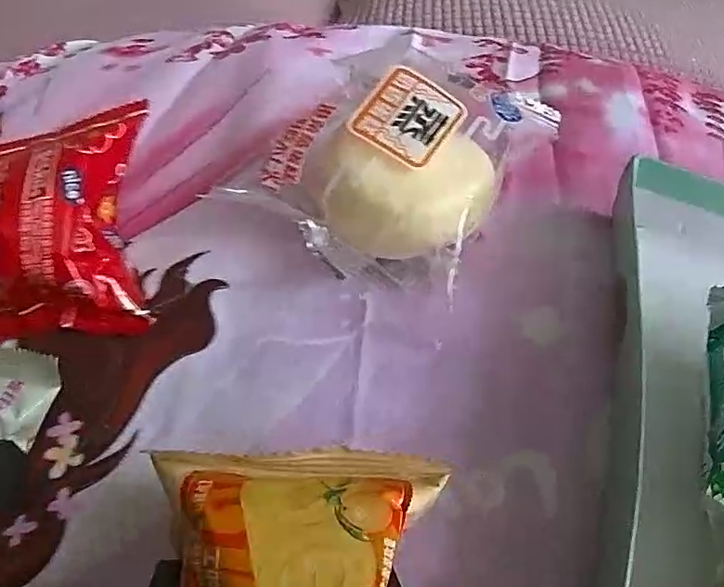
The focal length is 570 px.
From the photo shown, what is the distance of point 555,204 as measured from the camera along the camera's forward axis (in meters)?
0.21

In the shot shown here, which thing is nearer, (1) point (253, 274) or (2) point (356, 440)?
(2) point (356, 440)

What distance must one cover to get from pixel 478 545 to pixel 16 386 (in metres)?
0.13

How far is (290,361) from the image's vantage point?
0.16 m

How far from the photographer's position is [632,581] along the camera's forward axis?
0.389 ft

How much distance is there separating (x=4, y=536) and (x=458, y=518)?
0.13m

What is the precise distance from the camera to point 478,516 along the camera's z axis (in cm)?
13.3

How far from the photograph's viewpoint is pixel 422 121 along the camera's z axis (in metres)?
0.17

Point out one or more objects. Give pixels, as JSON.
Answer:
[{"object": "green tray", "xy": [644, 348]}, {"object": "clear bun pack", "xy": [398, 181]}]

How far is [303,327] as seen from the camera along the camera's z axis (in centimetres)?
17.1

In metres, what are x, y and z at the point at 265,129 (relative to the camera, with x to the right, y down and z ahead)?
(-0.039, -0.072, 0.239)

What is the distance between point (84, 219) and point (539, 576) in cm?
16.9

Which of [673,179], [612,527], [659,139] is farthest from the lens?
[659,139]

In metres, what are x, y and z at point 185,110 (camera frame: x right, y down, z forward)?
(-0.079, -0.090, 0.254)

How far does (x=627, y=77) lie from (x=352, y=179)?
0.21 meters

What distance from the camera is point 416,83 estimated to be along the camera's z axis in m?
0.17

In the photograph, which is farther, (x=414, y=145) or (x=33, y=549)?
(x=414, y=145)

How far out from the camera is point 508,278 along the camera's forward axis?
0.18 meters
